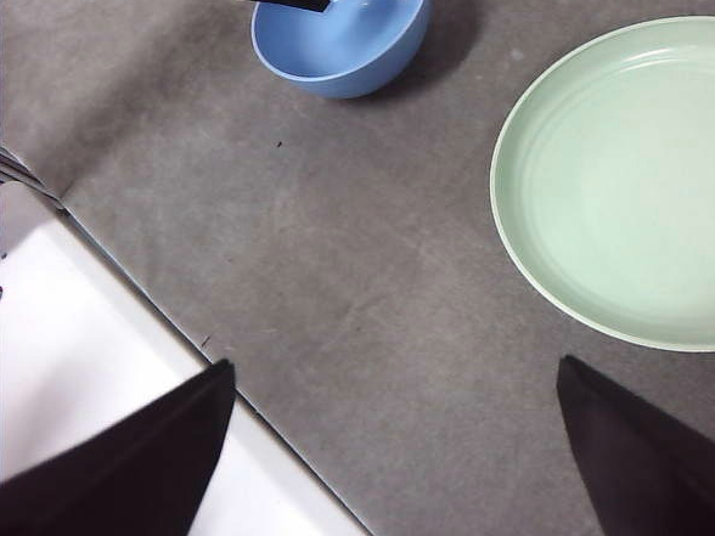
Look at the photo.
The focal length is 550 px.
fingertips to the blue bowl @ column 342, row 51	36.7 cm
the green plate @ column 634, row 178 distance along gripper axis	21.3 cm
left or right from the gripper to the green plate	Right
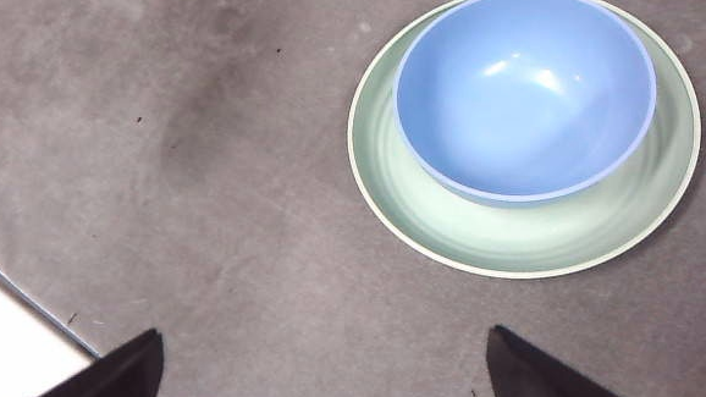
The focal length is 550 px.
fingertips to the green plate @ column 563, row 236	24.0 cm
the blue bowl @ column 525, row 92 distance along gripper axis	26.5 cm
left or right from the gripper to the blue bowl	Right
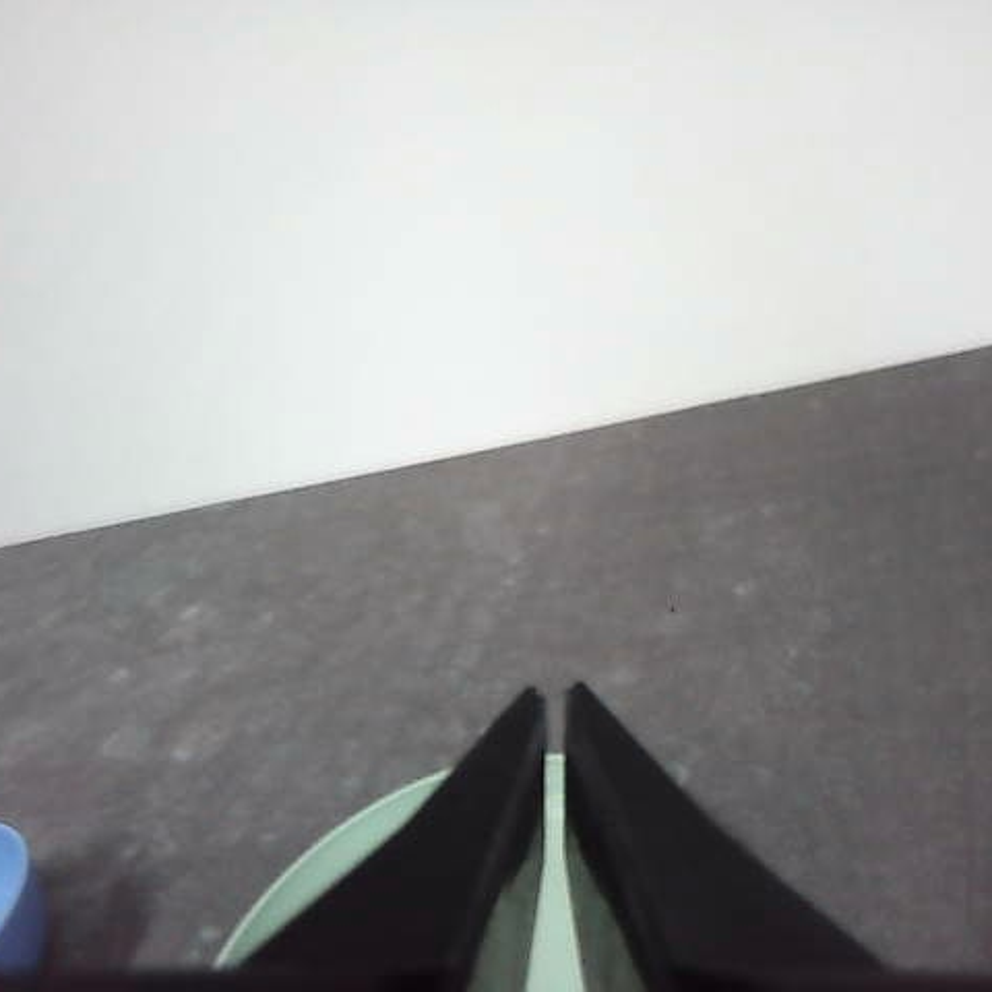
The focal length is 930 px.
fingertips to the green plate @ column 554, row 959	25.6 cm
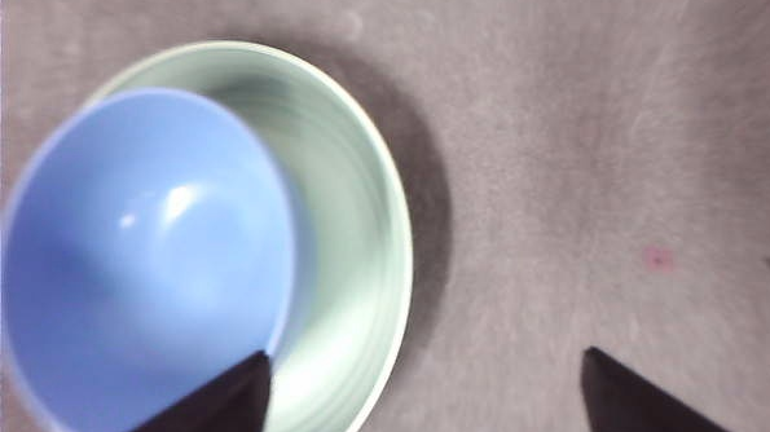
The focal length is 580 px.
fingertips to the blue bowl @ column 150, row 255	21.1 cm
